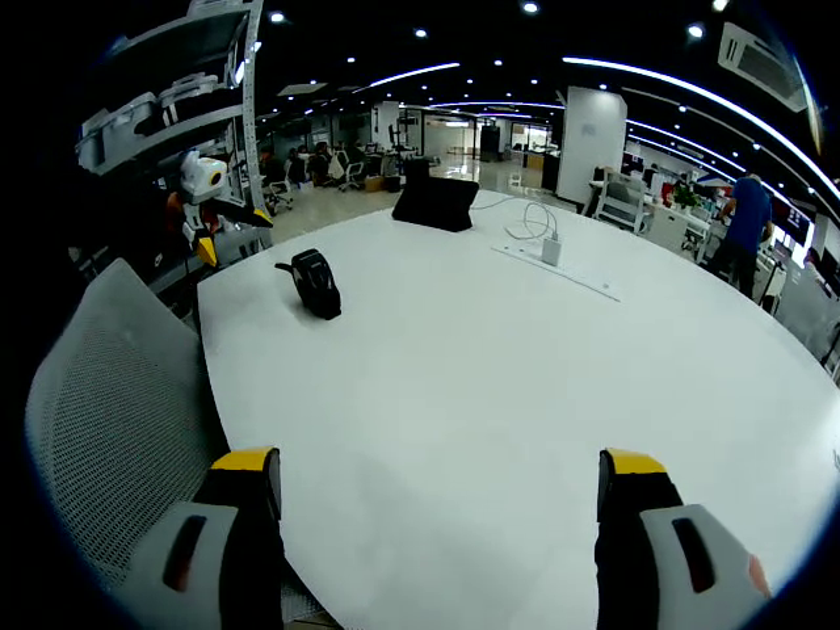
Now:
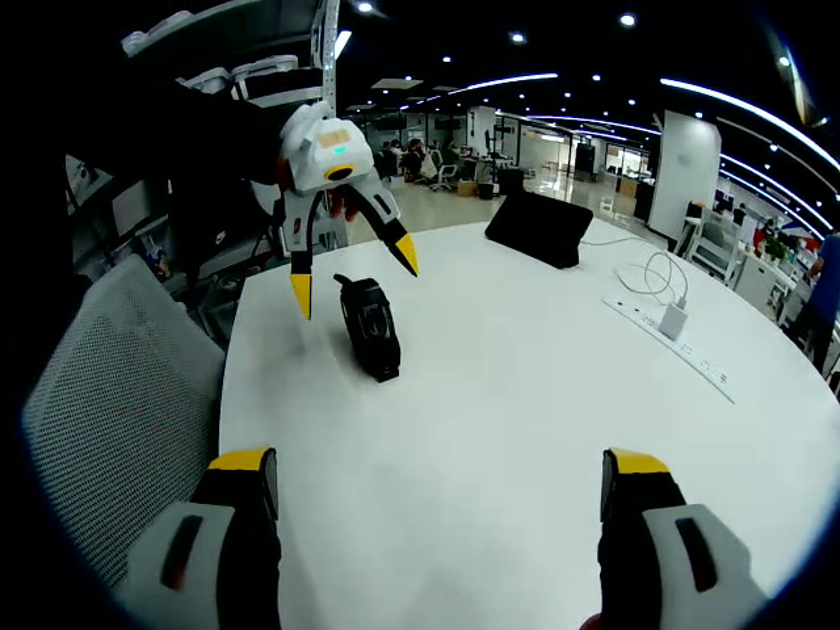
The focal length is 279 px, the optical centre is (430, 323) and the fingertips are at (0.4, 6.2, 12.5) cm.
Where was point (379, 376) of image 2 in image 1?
[327, 314]
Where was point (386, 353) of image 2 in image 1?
[329, 297]
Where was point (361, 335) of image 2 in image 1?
[311, 285]
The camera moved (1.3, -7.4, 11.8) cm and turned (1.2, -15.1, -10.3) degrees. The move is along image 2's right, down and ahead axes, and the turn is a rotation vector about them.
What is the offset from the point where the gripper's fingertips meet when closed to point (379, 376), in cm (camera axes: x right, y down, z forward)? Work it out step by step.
Same point in image 1: (327, 314)
Lens distortion: small
Corrected for the turn = (327, 314) rotated by (-1.2, 15.1, 10.3) degrees = (407, 309)
Parallax in y = 309 - 376 = -67 px
Pixels from centre = 309 - 323 = -14 px
Depth = (focal length × move down - pixels from centre × move ahead) / parallax = (279 × (-7.4) - (-14) × 11.8) / (-67) = (-2064.6 - (-165.2)) / (-67) = -1899.4 / (-67) = 28.3 cm
Right of the camera ≈ -5.3 cm
Down from the camera ≈ 5.5 cm
From the fingertips = (right, down, depth) - fingertips = (-5.3, 5.5, 28.3) - (0.4, 6.2, 12.5) = (-5.7, -0.7, 15.8) cm
Between the fingers? no
